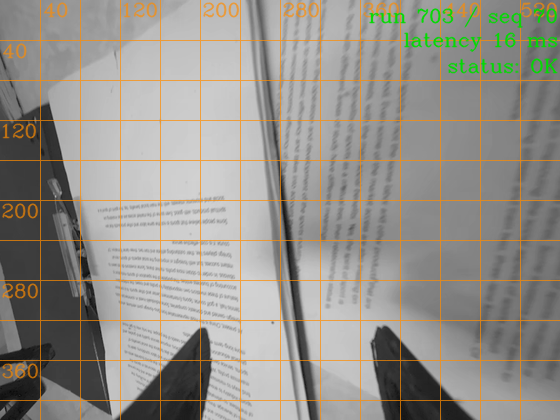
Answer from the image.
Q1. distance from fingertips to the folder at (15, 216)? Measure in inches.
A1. 15.8 in

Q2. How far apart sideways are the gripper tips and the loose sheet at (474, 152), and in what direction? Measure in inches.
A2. 2.7 in to the right

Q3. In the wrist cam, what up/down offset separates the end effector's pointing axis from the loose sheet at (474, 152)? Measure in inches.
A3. 2.4 in up

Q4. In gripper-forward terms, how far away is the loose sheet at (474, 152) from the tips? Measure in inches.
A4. 1.0 in

